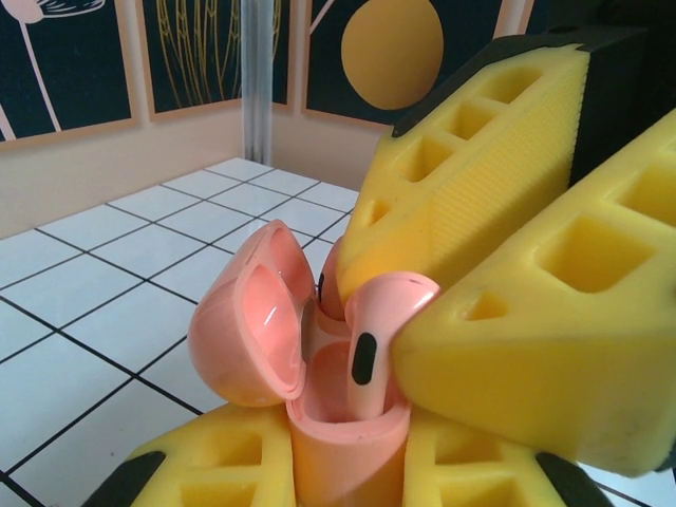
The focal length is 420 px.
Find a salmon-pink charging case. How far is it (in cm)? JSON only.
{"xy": [343, 445], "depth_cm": 6.2}
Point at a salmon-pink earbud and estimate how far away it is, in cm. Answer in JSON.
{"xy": [382, 333], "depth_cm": 6.3}
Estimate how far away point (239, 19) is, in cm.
73.2
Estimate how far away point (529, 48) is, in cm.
8.8
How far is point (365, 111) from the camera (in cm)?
74.1
